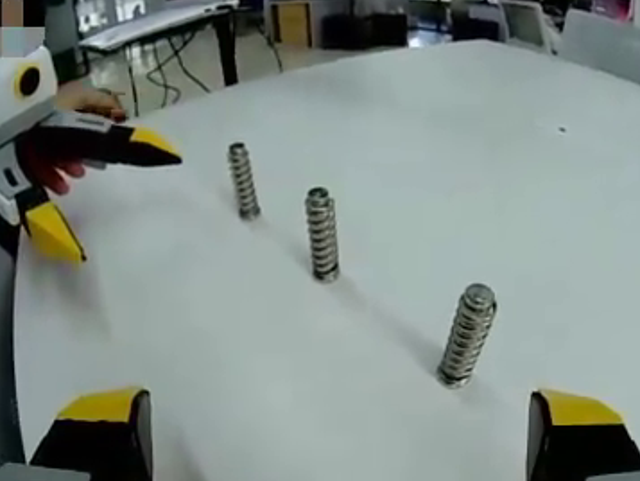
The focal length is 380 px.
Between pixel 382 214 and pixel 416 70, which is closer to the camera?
pixel 382 214

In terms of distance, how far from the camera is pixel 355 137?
405 millimetres

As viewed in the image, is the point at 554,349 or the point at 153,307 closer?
the point at 554,349

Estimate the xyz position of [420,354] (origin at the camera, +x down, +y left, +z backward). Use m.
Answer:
(0.057, -0.050, -0.181)

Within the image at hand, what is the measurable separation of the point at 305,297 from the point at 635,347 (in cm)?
20.2

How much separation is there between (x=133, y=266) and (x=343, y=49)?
481.1 centimetres

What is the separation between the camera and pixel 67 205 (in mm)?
349

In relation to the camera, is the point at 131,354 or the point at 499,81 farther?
the point at 499,81

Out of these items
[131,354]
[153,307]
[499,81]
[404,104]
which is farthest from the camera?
[499,81]

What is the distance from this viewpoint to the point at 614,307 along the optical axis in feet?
0.594

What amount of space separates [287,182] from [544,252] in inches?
8.63

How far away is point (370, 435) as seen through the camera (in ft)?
0.487

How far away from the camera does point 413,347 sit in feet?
0.605

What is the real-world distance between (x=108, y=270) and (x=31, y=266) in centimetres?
9.7

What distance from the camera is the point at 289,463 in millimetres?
141

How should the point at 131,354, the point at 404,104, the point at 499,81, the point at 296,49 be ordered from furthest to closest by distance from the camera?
1. the point at 296,49
2. the point at 499,81
3. the point at 404,104
4. the point at 131,354

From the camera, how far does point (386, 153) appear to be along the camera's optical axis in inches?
14.38

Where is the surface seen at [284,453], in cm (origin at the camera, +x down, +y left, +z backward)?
(9.2, 1.6, -14.5)

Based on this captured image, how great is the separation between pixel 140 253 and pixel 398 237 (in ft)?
0.628

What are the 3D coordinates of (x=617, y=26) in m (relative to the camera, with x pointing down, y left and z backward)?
(-0.601, -0.840, -0.692)

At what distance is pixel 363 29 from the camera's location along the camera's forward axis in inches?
168.72

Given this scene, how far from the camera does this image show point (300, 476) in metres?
0.136

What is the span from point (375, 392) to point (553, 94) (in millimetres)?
627
